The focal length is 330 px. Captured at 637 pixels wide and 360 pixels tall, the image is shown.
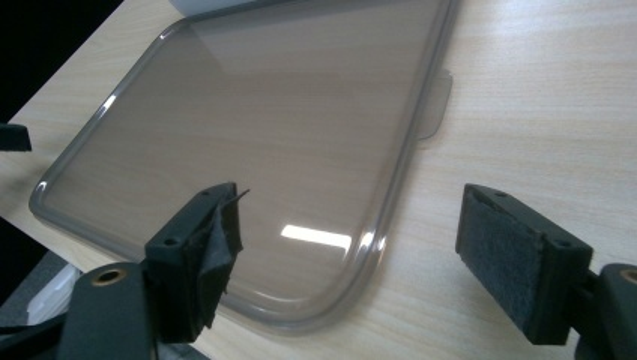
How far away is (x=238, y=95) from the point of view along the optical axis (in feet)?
0.780

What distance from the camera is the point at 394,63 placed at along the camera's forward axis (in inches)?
7.45

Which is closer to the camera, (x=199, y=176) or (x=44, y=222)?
(x=199, y=176)

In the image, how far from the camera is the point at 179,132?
24.4cm

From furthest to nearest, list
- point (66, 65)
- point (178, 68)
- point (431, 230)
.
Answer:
point (66, 65) > point (178, 68) > point (431, 230)

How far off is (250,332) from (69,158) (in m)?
0.264

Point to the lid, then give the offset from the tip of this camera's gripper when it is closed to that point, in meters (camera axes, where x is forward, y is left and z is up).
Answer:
(262, 128), offset (0.096, 0.044, 0.039)

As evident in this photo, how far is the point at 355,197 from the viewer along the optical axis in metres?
0.155

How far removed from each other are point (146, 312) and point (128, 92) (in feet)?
1.064

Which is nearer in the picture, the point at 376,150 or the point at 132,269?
the point at 132,269

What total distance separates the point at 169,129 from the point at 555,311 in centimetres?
25.6

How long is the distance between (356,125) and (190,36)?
238 mm

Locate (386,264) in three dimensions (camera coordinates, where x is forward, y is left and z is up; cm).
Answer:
(13.3, -2.8, -3.5)

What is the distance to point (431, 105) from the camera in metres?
0.164

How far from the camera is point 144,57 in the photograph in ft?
1.125

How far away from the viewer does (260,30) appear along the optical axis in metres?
0.273

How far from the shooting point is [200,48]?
30.2cm

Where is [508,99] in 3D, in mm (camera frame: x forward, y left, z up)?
(149, -87, 37)
